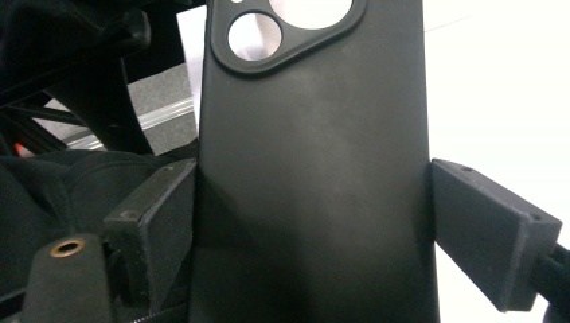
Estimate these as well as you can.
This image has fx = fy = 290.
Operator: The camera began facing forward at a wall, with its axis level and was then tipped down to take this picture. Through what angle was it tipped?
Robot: 54°
